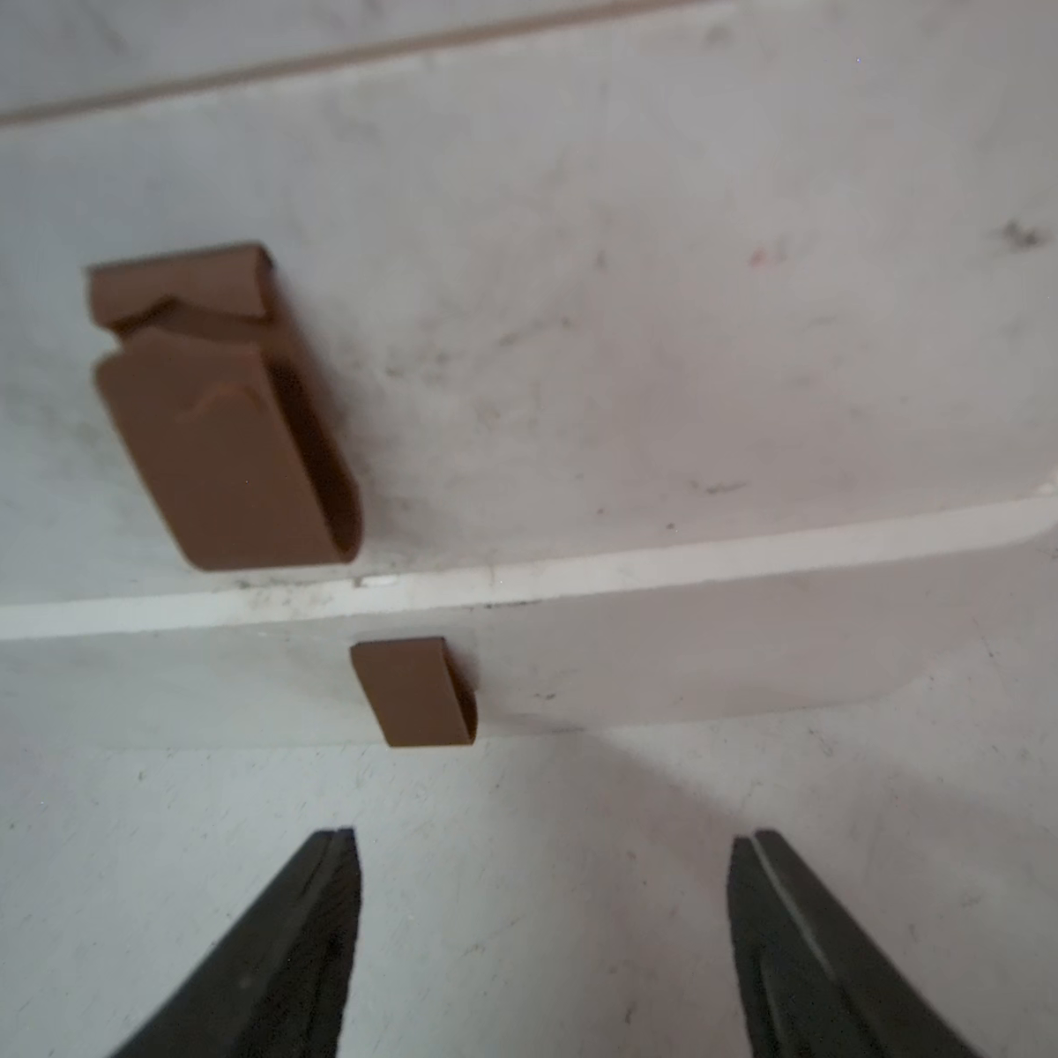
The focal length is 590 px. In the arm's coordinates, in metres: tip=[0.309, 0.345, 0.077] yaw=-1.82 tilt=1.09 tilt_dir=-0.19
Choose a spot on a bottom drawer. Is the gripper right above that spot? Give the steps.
Bottom drawer: pixel (743, 642)
Spot straight below the gripper: (587, 908)
Gap right in the picture ≈ 0.037 m
Gap up in the picture ≈ 0.040 m
Picture right, in the arm's axes = (cos(yaw), sin(yaw)) = (cos(-1.82), sin(-1.82)) = (-0.247, -0.969)
Picture up, in the arm's axes = (-sin(yaw), cos(yaw)) = (0.969, -0.247)
Move = gap right * picture right + gap up * picture up = 0.037 * (-0.247, -0.969) + 0.040 * (0.969, -0.247) = (0.030, -0.046) m
Goal = tip + move = (0.309, 0.345) + (0.030, -0.046) = (0.339, 0.299) m
Length of the move = sqrt(0.030^2 + (-0.046)^2) = 0.055 m
Lined up (within 0.02 m)? 0.055 >= 0.02, so no
